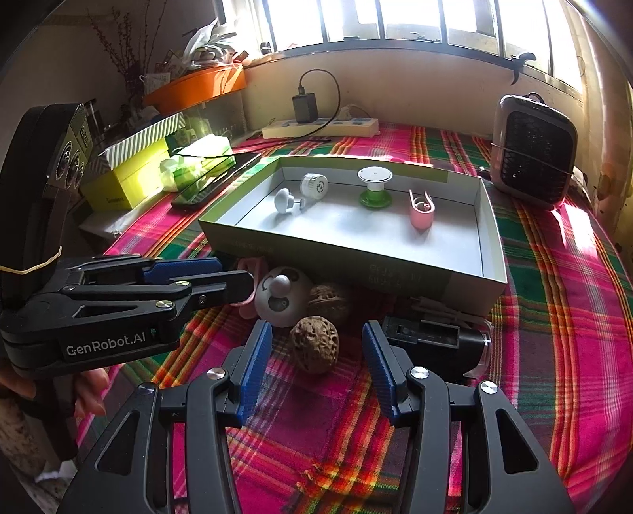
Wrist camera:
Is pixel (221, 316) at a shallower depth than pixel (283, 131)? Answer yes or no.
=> Yes.
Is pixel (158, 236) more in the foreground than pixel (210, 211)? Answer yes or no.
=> No.
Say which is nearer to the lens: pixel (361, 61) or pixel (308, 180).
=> Pixel (308, 180).
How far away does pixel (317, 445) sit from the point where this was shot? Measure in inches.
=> 3.9 inches.
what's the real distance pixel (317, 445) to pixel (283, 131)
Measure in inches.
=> 21.2 inches.
